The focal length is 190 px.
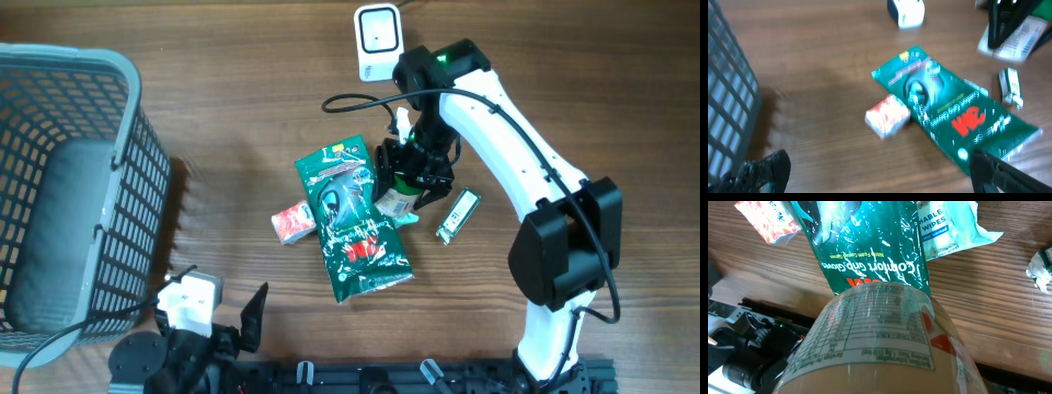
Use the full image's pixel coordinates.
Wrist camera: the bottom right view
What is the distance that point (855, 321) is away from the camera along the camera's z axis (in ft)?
0.233

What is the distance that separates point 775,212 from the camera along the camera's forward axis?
0.193 m

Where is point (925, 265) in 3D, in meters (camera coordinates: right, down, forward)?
(0.037, -0.026, 0.158)

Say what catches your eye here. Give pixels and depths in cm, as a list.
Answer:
- jar (882,340): 6.2 cm

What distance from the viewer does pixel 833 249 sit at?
0.622 ft

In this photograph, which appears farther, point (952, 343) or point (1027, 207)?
point (1027, 207)

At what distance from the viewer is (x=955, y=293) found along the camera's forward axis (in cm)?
23.4

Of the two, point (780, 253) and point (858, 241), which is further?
point (780, 253)

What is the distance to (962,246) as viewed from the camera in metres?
0.149

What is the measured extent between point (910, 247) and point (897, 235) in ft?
0.046

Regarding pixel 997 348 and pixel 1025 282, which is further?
pixel 997 348

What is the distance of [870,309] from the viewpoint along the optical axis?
7.6cm

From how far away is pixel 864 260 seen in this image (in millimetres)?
181

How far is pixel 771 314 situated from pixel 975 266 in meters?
0.429

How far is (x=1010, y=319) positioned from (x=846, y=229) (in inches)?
8.55

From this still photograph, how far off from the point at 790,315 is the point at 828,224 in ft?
1.069

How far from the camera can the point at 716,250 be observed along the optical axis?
34.6 cm

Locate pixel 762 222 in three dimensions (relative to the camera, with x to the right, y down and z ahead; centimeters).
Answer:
(-13.1, -8.4, 21.5)
